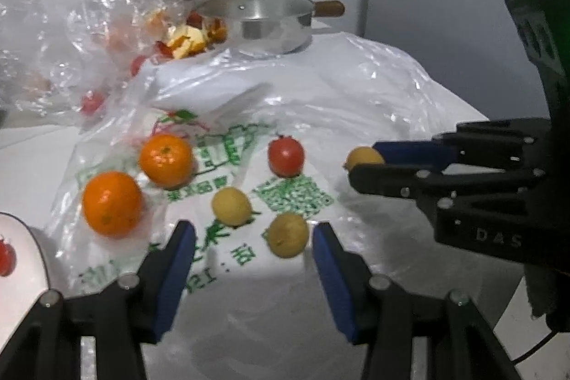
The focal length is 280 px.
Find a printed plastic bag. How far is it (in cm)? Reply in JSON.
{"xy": [207, 183], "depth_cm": 21.2}
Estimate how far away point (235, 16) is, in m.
0.316
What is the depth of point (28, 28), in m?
0.200
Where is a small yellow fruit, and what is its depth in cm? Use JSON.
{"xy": [288, 234], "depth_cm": 15.6}
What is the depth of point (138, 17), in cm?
28.8
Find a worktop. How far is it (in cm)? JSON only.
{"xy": [24, 155], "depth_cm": 24.7}
